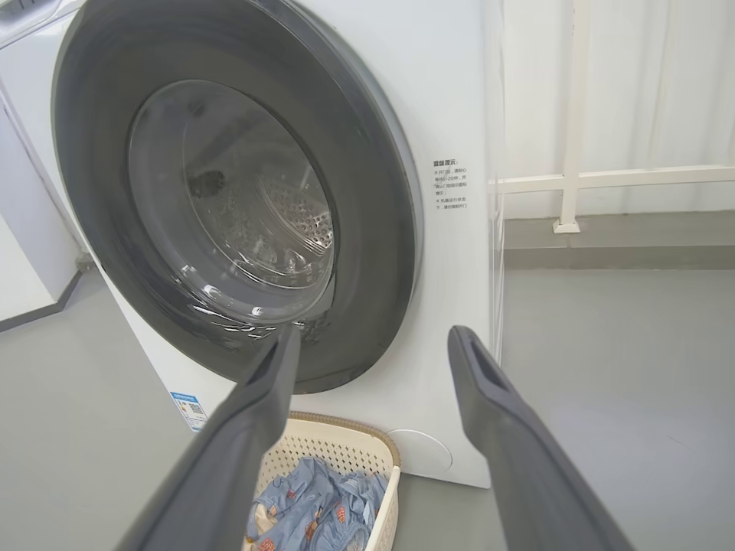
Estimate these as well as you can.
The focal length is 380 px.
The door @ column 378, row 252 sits 0.345m from the camera.
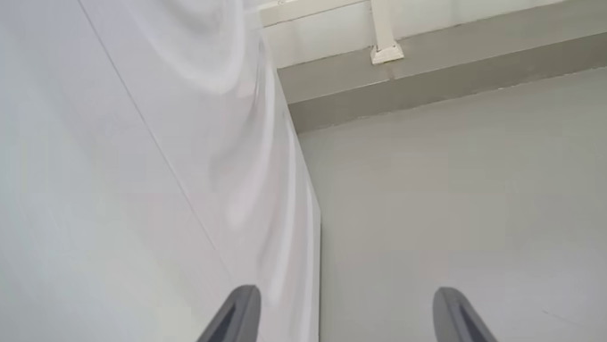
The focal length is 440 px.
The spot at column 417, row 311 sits 0.510m from the camera.
